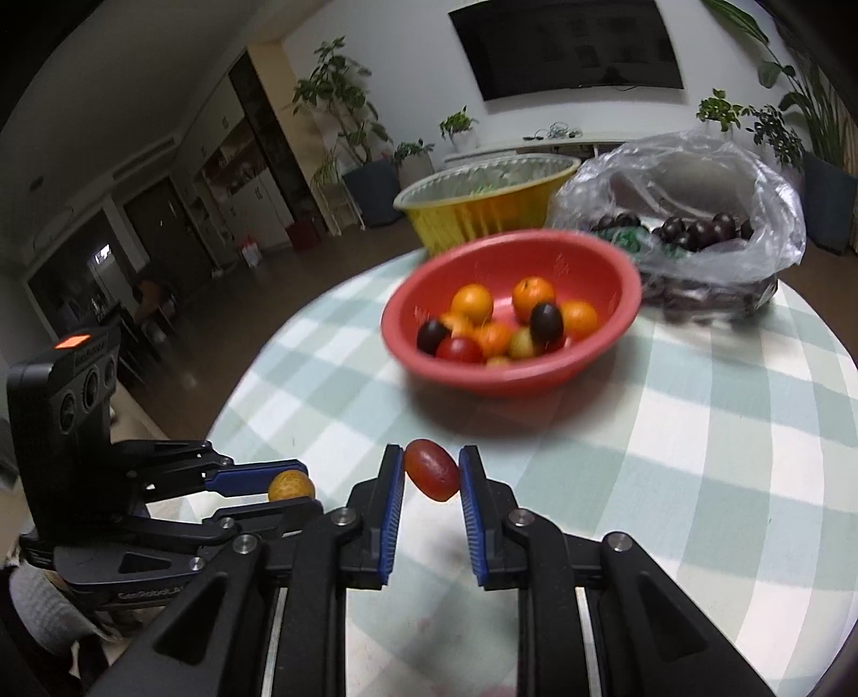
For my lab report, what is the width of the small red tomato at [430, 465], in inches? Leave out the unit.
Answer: 0.7
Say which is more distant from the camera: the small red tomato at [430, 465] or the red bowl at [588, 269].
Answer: red bowl
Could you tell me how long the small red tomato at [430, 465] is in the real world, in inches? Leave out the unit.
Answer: 1.0
